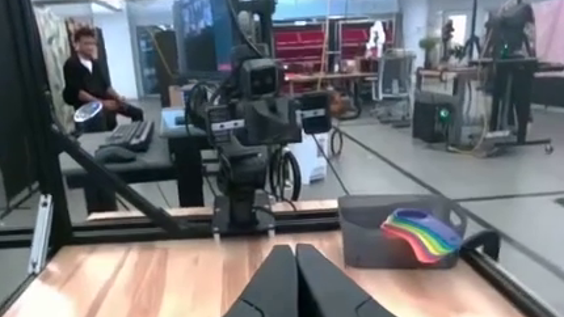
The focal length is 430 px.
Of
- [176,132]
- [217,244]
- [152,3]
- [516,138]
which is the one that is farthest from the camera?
[516,138]

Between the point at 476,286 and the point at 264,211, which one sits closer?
the point at 476,286

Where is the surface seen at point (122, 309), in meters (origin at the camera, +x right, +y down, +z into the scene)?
(-0.228, 0.216, 0.578)

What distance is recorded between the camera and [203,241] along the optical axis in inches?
31.38

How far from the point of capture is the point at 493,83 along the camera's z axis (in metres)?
4.998

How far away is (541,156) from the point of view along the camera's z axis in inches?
180.45

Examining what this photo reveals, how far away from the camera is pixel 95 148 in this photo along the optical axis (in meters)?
1.271

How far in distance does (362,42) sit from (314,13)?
2.260 feet

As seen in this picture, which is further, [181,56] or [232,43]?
[181,56]

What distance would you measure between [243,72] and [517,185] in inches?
146.68

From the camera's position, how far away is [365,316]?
0.224 feet

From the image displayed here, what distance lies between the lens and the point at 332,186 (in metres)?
3.703

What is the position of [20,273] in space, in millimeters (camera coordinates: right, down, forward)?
(-461, 201, 700)

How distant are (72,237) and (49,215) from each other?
0.240 ft

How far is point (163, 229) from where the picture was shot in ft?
2.658

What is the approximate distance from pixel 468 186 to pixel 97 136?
320.6cm

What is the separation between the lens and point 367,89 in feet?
18.215

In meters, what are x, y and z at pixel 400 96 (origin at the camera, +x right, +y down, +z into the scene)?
(1.459, -0.760, 5.492)

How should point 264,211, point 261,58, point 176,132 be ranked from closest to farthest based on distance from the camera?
point 261,58 → point 264,211 → point 176,132

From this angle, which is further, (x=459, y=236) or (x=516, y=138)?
(x=516, y=138)

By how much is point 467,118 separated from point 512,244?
268.6 cm

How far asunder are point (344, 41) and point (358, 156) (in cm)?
153.9

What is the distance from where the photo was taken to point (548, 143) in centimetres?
502.3
